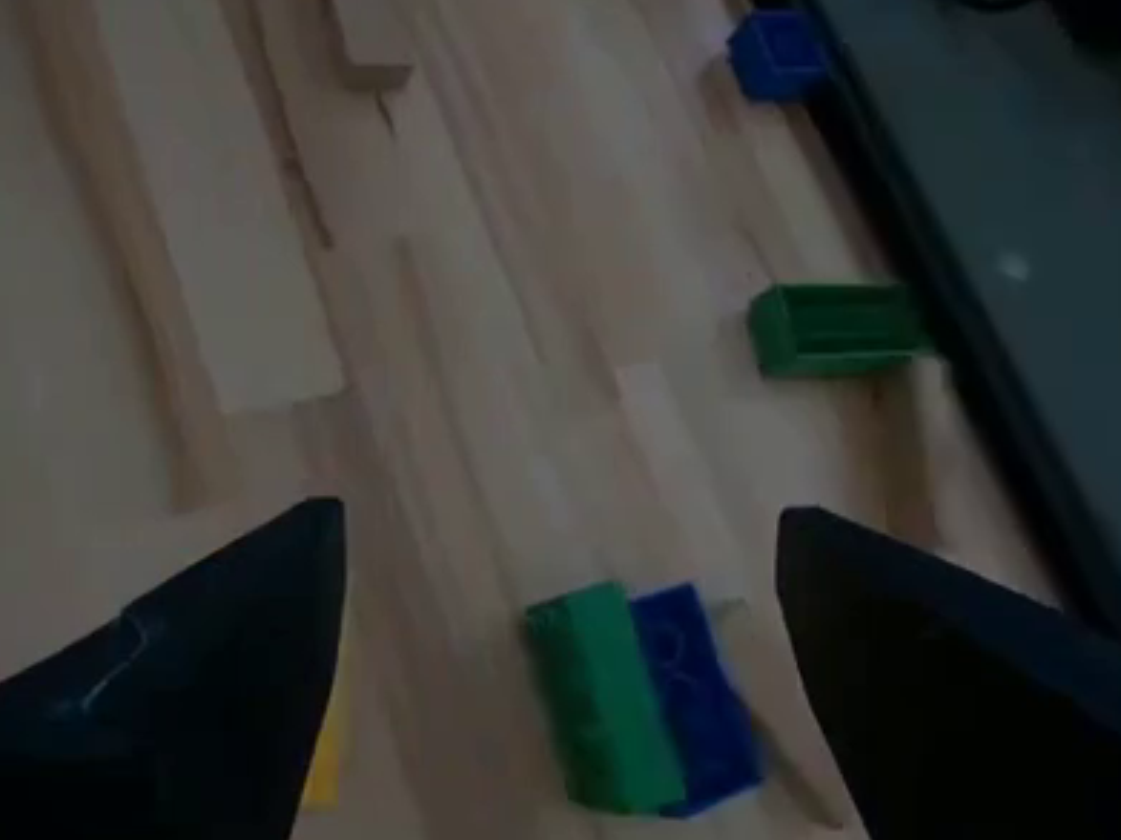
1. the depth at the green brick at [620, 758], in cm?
From where the picture was taken, the green brick at [620, 758] is about 26.4 cm away.
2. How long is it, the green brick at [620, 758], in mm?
Measured along its longest side, the green brick at [620, 758] is about 62 mm.
